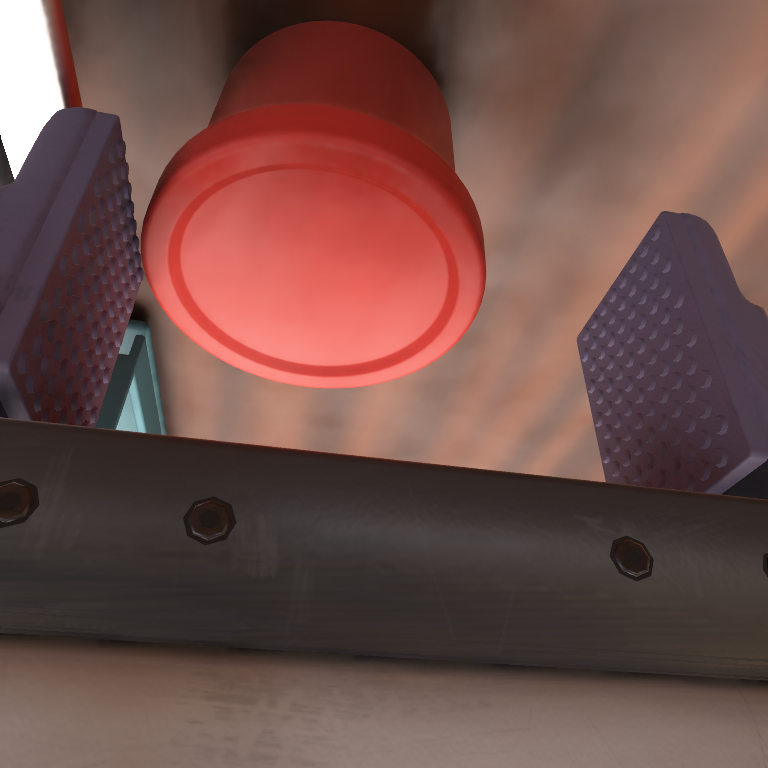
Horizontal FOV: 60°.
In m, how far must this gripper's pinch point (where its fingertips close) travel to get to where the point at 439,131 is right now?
0.03

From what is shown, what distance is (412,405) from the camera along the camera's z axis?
24.0 cm

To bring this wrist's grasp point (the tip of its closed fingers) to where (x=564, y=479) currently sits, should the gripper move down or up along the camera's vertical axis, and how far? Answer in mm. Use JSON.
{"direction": "down", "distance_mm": 38}

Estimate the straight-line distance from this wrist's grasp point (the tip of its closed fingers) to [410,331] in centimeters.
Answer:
1.9

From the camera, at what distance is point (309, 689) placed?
5.5 cm

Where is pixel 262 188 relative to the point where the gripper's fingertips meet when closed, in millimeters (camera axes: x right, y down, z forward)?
(-21, -5, -20)

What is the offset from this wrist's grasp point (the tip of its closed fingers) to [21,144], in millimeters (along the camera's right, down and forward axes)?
(-63, -14, -15)

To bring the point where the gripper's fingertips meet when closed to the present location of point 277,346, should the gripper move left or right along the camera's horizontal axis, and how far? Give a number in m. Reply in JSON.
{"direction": "left", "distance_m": 0.023}

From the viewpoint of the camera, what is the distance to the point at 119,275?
0.388ft

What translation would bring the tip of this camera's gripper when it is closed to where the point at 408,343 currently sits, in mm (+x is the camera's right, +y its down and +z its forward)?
(5, 19, 10)

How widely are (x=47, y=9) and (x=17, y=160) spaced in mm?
29

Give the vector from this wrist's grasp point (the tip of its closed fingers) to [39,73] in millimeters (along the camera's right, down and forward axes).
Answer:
(-55, -22, -25)

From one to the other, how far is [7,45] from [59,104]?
0.01 meters

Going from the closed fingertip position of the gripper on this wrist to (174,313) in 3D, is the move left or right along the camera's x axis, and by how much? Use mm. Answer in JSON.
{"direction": "left", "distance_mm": 42}

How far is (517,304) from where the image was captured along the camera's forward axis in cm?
19.7

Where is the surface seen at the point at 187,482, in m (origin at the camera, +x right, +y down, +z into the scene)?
(-0.019, 0.010, 0.064)

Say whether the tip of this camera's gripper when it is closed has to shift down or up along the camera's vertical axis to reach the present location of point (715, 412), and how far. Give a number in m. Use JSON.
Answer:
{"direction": "down", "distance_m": 0.031}

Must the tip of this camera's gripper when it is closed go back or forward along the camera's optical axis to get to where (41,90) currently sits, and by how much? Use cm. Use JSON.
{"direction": "back", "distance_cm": 2.3}

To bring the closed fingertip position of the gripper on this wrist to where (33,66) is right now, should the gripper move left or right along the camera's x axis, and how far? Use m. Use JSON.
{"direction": "left", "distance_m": 0.055}
